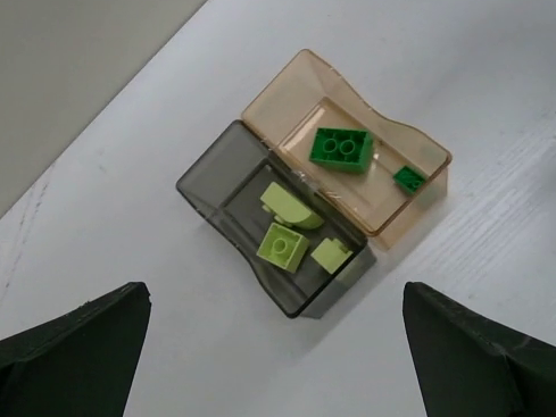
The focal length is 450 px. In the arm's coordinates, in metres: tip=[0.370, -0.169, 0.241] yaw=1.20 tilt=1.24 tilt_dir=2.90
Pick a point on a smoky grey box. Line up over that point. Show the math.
Smoky grey box: pixel (215, 186)
Where the gripper would land: (385, 349)
Gap right in the picture ≈ -0.138 m
Gap up in the picture ≈ 0.148 m
Picture right, in the arm's axes = (cos(yaw), sin(yaw)) = (cos(1.20), sin(1.20)) = (0.362, 0.932)
Picture up, in the arm's axes = (-sin(yaw), cos(yaw)) = (-0.932, 0.362)
Move = gap right × picture right + gap up × picture up = -0.138 × (0.362, 0.932) + 0.148 × (-0.932, 0.362) = (-0.188, -0.075) m
Goal = tip + move = (0.370, -0.169) + (-0.188, -0.075) = (0.182, -0.244) m
Length of the move = √((-0.188)² + (-0.075)²) = 0.202 m
Lined up before the move (within 0.02 m)? 0.202 ≥ 0.02, so no
